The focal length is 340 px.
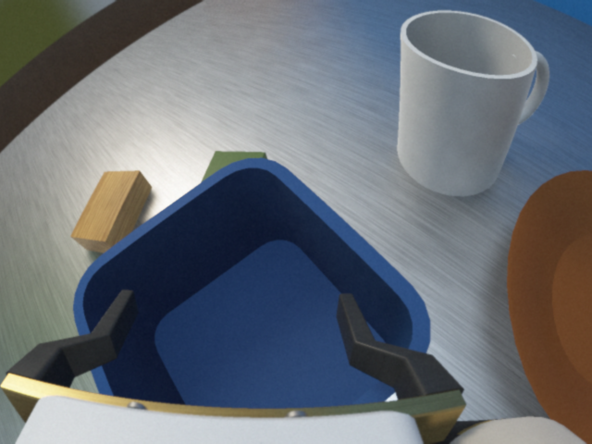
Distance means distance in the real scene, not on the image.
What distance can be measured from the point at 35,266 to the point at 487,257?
1.187 feet

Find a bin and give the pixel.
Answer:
(247, 298)

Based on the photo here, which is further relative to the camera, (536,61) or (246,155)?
(246,155)

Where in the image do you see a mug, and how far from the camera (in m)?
(460, 104), 0.157 m

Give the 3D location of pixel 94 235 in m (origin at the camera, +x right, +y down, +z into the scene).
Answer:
(-0.149, 0.010, 0.222)

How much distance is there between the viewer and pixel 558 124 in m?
0.23

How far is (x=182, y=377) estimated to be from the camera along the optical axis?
176 millimetres

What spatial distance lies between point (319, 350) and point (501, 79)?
0.17m

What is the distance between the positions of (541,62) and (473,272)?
14.5cm

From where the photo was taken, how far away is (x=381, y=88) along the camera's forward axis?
289mm

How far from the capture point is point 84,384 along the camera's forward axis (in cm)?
18.2

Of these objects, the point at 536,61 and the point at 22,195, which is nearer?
the point at 536,61

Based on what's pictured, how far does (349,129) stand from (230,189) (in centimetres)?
13.7

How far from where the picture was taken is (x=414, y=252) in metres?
0.20

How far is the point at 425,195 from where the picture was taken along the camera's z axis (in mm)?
220

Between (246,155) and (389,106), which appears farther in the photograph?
(389,106)

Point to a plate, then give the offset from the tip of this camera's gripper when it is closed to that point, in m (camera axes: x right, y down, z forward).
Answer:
[588, 305], offset (0.203, 0.021, 0.038)

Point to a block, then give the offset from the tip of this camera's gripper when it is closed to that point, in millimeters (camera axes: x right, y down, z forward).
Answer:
(112, 210), offset (-118, -38, 118)

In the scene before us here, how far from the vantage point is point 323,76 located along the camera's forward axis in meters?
0.31

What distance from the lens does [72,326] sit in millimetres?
207

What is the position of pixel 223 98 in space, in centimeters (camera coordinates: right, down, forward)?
(-7.1, -12.4, 32.1)
